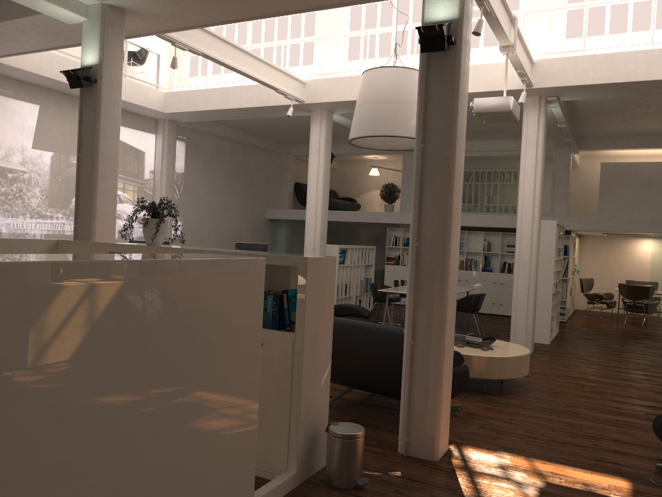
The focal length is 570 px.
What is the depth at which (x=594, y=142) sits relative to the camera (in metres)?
16.4

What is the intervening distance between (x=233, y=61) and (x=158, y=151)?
19.2 ft

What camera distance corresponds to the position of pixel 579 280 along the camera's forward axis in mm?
20201

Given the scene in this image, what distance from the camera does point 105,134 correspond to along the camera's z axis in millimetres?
7640

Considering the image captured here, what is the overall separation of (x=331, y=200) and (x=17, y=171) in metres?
11.4

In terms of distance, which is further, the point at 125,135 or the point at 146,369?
the point at 125,135

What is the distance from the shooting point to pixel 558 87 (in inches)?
408

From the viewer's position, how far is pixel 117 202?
1441 centimetres

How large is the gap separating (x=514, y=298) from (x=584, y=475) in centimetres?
616

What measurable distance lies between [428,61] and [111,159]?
179 inches

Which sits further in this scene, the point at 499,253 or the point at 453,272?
the point at 499,253

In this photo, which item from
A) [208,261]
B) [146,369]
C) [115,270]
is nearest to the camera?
[115,270]

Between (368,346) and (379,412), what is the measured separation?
1016 mm

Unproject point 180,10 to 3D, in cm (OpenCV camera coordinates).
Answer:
(-200, -317, 765)

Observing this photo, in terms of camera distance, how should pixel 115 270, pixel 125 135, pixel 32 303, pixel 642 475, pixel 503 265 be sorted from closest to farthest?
pixel 32 303 → pixel 115 270 → pixel 642 475 → pixel 125 135 → pixel 503 265

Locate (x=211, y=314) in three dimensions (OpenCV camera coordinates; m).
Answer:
(-0.76, 0.42, 3.64)

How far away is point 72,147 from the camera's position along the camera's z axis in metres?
13.1

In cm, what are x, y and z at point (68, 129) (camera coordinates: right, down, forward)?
(-596, -271, 1303)

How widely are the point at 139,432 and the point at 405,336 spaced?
120 inches

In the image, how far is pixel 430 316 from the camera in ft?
18.0

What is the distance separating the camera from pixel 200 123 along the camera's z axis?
16.5 metres

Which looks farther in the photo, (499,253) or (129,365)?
(499,253)

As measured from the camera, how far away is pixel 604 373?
32.2 feet
